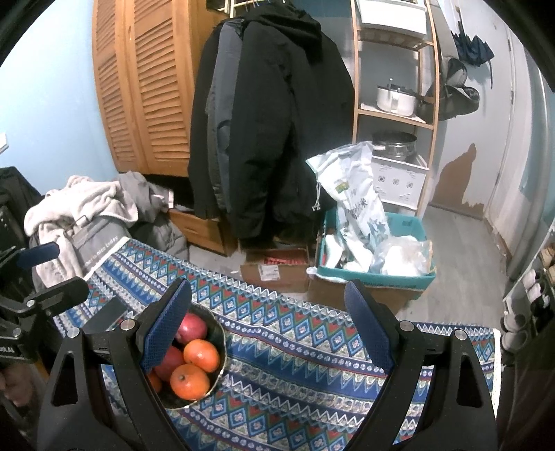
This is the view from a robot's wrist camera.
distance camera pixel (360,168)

57.1 centimetres

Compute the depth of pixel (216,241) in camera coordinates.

99.5 centimetres

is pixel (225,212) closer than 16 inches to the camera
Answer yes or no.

No

